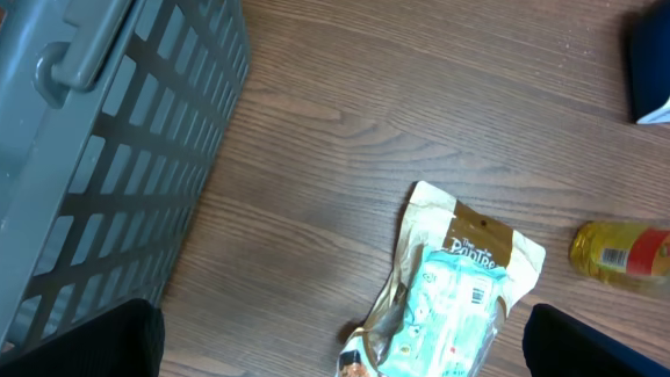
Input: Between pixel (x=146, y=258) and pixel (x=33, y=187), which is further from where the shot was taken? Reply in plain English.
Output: Of pixel (x=33, y=187) and pixel (x=146, y=258), the one with the larger depth is pixel (x=146, y=258).
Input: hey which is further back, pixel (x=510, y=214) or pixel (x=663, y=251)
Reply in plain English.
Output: When pixel (x=510, y=214) and pixel (x=663, y=251) are compared by camera distance, the farther is pixel (x=510, y=214).
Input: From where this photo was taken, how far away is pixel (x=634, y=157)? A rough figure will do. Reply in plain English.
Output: Seen from the camera, pixel (x=634, y=157) lies at a depth of 40 centimeters.
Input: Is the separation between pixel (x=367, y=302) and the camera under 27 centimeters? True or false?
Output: false
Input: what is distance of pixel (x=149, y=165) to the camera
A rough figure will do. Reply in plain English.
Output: Measured from the camera, pixel (x=149, y=165) is 23 centimeters away.
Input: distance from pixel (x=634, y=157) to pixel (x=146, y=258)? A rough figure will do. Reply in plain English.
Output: A straight line from pixel (x=634, y=157) to pixel (x=146, y=258) would be 49 centimeters long.
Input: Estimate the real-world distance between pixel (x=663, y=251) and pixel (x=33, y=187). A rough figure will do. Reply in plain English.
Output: Measured in 3D, the distance from pixel (x=663, y=251) to pixel (x=33, y=187) is 41 centimeters.
